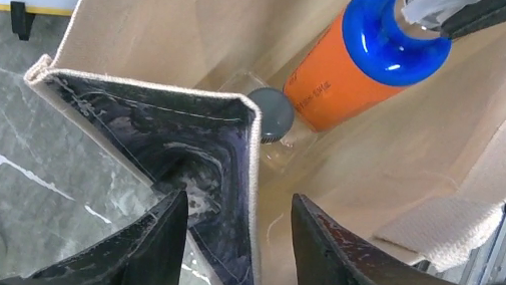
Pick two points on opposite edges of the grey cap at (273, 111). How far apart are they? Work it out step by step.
True size ~ 3.4 cm
Opposite edges: (266, 87), (281, 137)
Size in the image = sqrt((281 - 266)**2 + (137 - 87)**2) = 52 px
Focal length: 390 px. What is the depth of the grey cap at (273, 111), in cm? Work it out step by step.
Distance from the camera = focal length * true size / size in the image = 390 * 3.4 / 52 = 25.5 cm
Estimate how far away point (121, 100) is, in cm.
15.0
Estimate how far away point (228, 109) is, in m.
0.142
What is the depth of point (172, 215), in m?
0.125
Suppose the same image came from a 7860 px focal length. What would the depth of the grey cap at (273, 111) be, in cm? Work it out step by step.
Distance from the camera = focal length * true size / size in the image = 7860 * 3.4 / 52 = 513.9 cm
